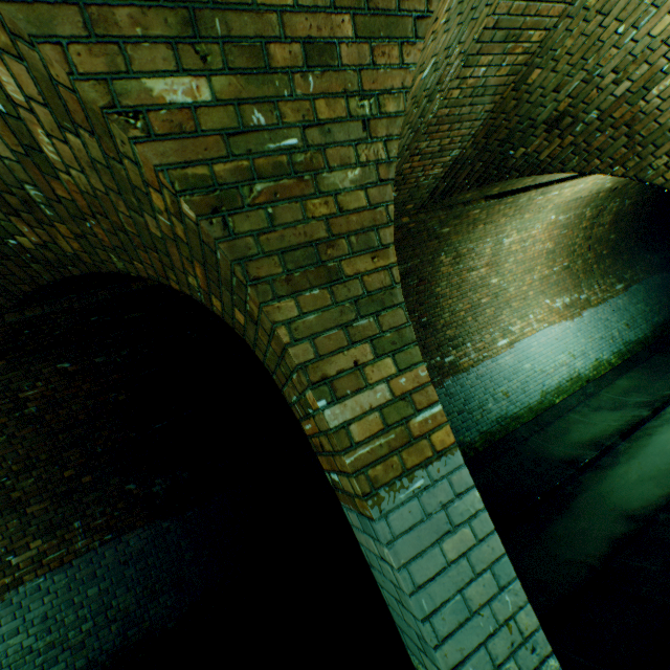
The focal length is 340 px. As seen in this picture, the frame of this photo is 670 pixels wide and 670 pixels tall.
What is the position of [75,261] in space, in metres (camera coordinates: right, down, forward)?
(-1.89, -0.54, 2.44)

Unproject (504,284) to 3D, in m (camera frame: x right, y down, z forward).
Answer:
(4.17, -1.25, 8.27)

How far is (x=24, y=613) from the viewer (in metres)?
4.45

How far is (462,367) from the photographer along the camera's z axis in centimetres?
753

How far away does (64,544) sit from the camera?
4.77 m

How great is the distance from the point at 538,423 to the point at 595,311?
164 inches

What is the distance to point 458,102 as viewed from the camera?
126 inches

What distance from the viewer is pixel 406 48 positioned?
148 centimetres

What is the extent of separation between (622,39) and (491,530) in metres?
4.28

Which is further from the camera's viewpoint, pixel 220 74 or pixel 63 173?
pixel 63 173

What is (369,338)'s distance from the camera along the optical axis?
1.45 metres

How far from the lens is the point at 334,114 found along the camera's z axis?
55.4 inches

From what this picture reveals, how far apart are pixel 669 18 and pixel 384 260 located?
3.73 meters

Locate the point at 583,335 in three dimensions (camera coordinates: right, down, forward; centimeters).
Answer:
(660, 1, 889)

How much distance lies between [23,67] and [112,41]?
319 millimetres

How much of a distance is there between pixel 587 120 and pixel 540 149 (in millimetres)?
483

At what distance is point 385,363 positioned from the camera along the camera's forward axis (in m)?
1.45

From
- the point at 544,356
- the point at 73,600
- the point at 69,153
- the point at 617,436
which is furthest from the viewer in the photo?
the point at 544,356

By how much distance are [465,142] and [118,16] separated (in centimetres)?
380

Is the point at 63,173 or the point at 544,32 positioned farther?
the point at 544,32

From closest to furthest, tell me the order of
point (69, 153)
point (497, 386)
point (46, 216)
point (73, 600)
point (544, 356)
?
point (69, 153)
point (46, 216)
point (73, 600)
point (497, 386)
point (544, 356)

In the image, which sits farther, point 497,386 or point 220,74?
point 497,386

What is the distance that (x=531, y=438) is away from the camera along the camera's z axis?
7164 mm
